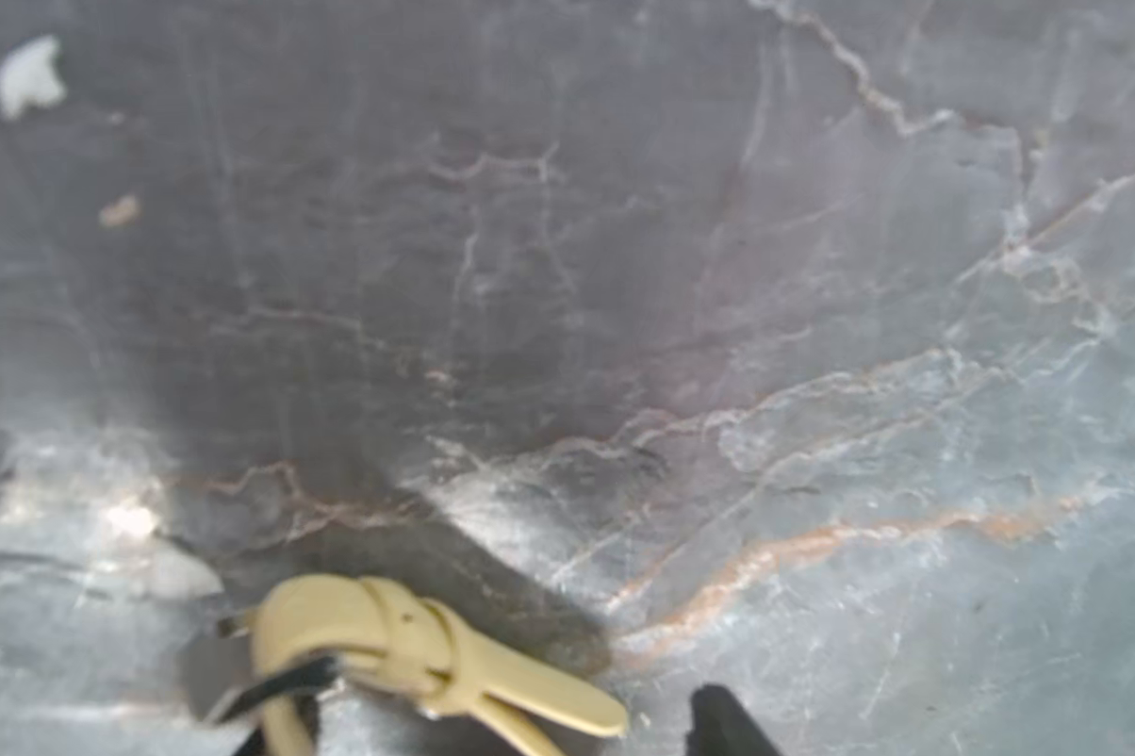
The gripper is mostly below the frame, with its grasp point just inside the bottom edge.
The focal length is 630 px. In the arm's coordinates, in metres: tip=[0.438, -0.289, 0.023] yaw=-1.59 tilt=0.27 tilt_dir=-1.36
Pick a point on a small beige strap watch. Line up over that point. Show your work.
Small beige strap watch: at (398, 627)
Where the gripper would land: (498, 729)
Offset right in the picture: about -0.013 m
Offset up in the picture: about 0.024 m
Picture right, in the arm's axes = (cos(yaw), sin(yaw)) = (cos(-1.59), sin(-1.59)) = (-0.019, -1.000)
Picture up, in the arm's axes = (-sin(yaw), cos(yaw)) = (1.000, -0.019)
Move = offset right * picture right + offset up * picture up = -0.013 * (-0.019, -1.000) + 0.024 * (1.000, -0.019) = (0.024, 0.013) m
New position = tip + move = (0.438, -0.289) + (0.024, 0.013) = (0.462, -0.276) m
Distance to move = sqrt(0.024^2 + 0.013^2) = 0.027 m
Lined up already (within 0.02 m)? 0.027 >= 0.02, so no
